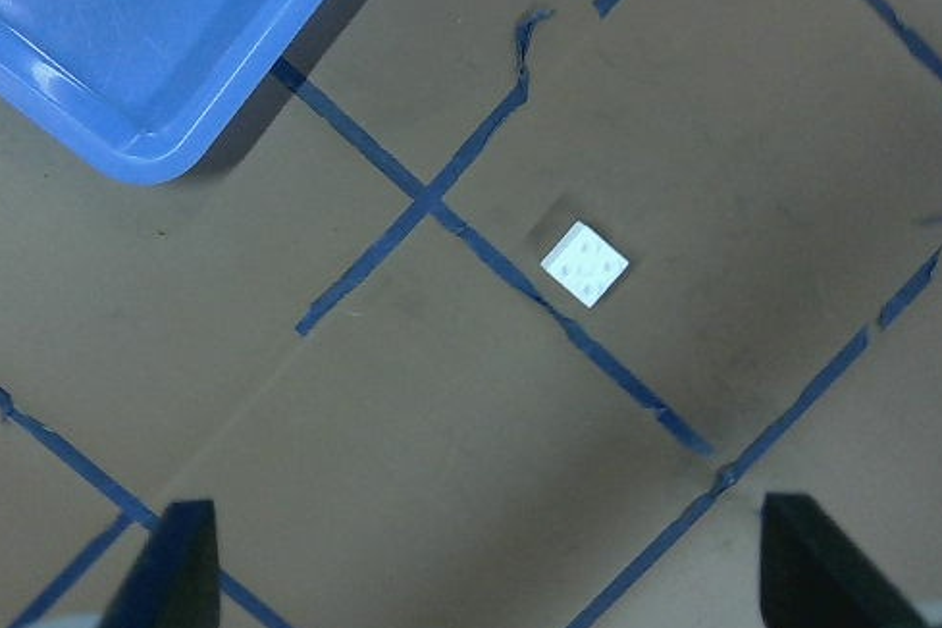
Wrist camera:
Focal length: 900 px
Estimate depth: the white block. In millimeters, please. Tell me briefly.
The depth is 474 millimetres.
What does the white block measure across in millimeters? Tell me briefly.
It's about 35 millimetres across.
